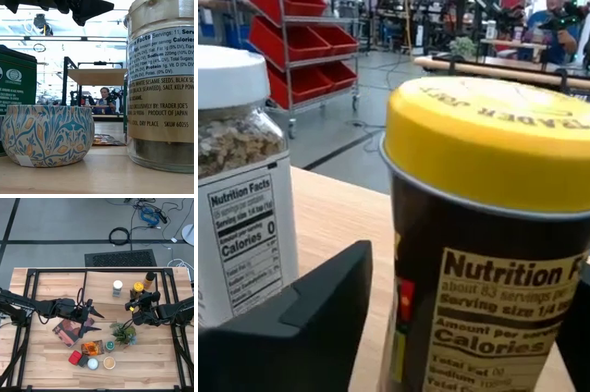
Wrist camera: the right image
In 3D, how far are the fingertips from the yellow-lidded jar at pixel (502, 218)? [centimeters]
It measures 5.2 centimeters.
